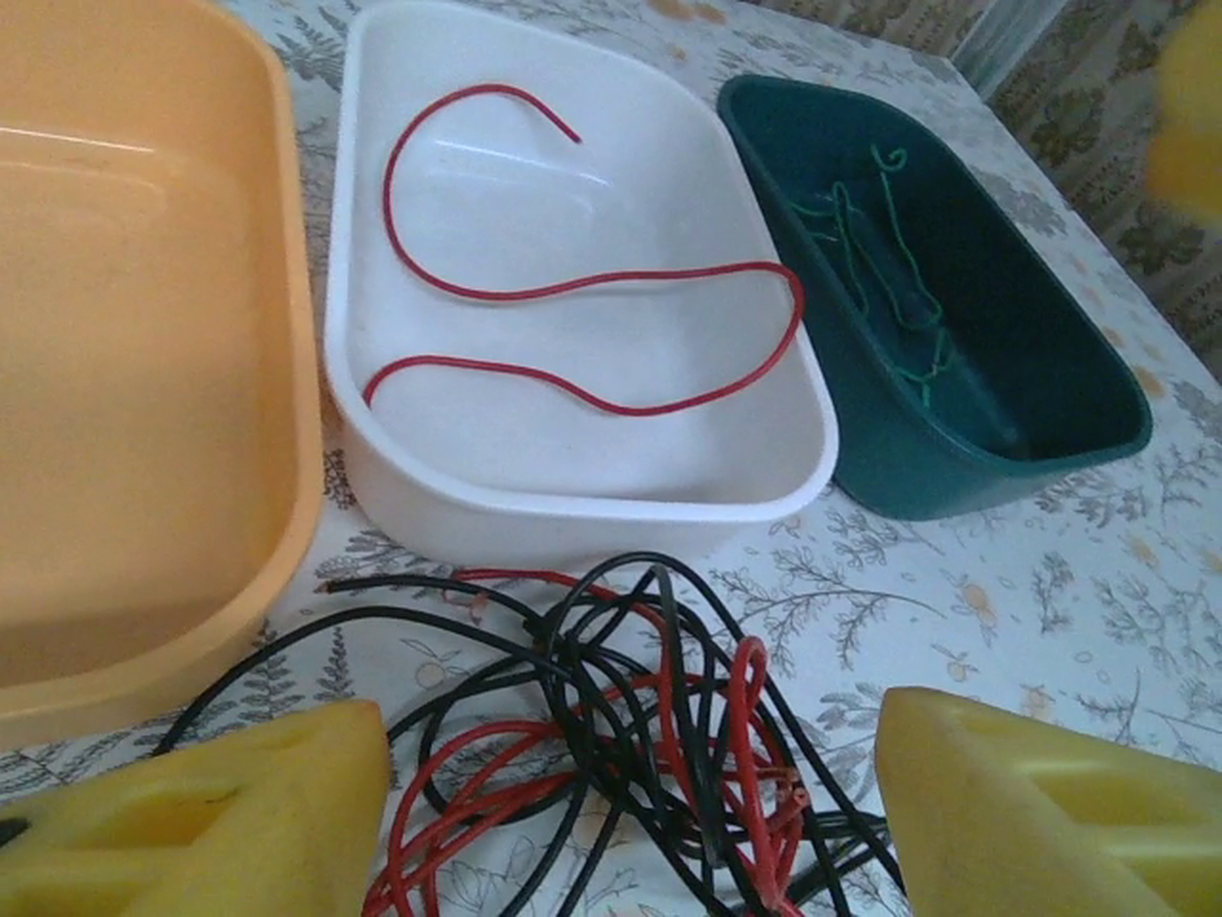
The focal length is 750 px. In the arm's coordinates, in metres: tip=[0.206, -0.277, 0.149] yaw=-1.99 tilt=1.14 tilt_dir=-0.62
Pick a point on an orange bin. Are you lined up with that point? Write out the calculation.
Orange bin: at (163, 476)
Spot straight below the gripper: (434, 876)
Gap right in the picture: about -0.095 m
Gap up in the picture: about 0.100 m
Picture right, in the arm's axes = (cos(yaw), sin(yaw)) = (cos(-1.99), sin(-1.99)) = (-0.407, -0.913)
Picture up, in the arm's axes = (-sin(yaw), cos(yaw)) = (0.913, -0.407)
Move = gap right * picture right + gap up * picture up = -0.095 * (-0.407, -0.913) + 0.100 * (0.913, -0.407) = (0.130, 0.046) m
Goal = tip + move = (0.206, -0.277) + (0.130, 0.046) = (0.336, -0.231) m
Distance to move = sqrt(0.130^2 + 0.046^2) = 0.138 m
Lined up (within 0.02 m)? 0.138 >= 0.02, so no
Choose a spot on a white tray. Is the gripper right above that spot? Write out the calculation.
White tray: at (478, 467)
Spot straight below the gripper: (434, 876)
Gap right in the picture: about -0.002 m
Gap up in the picture: about 0.128 m
Picture right, in the arm's axes = (cos(yaw), sin(yaw)) = (cos(-1.99), sin(-1.99)) = (-0.407, -0.913)
Picture up, in the arm's axes = (-sin(yaw), cos(yaw)) = (0.913, -0.407)
Move = gap right * picture right + gap up * picture up = -0.002 * (-0.407, -0.913) + 0.128 * (0.913, -0.407) = (0.118, -0.050) m
Goal = tip + move = (0.206, -0.277) + (0.118, -0.050) = (0.324, -0.327) m
Distance to move = sqrt(0.118^2 + (-0.050)^2) = 0.128 m
Lined up (within 0.02 m)? 0.128 >= 0.02, so no
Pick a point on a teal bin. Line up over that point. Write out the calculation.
Teal bin: at (978, 386)
Spot straight below the gripper: (434, 876)
Gap right in the picture: about 0.259 m
Gap up in the picture: about 0.248 m
Picture right, in the arm's axes = (cos(yaw), sin(yaw)) = (cos(-1.99), sin(-1.99)) = (-0.407, -0.913)
Picture up, in the arm's axes = (-sin(yaw), cos(yaw)) = (0.913, -0.407)
Move = gap right * picture right + gap up * picture up = 0.259 * (-0.407, -0.913) + 0.248 * (0.913, -0.407) = (0.121, -0.337) m
Goal = tip + move = (0.206, -0.277) + (0.121, -0.337) = (0.327, -0.614) m
Distance to move = sqrt(0.121^2 + (-0.337)^2) = 0.358 m
Lined up before moving (within 0.02 m)? 0.358 >= 0.02, so no
